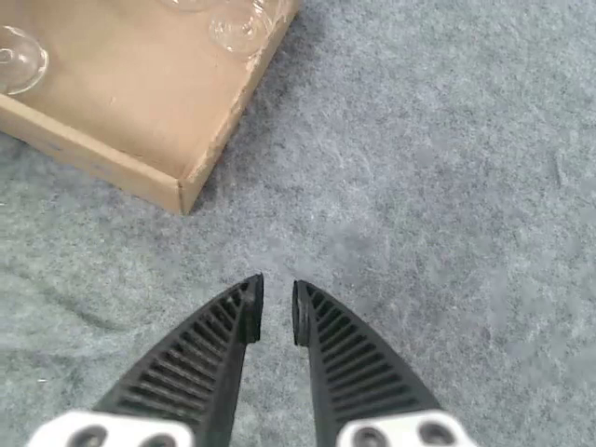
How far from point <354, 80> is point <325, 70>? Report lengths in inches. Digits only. 0.8
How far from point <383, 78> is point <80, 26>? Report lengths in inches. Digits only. 7.4
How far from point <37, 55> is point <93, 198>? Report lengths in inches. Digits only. 3.5
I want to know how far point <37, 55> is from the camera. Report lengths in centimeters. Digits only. 23.3
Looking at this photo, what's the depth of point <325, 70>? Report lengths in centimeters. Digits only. 27.3
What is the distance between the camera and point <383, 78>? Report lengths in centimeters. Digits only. 28.1
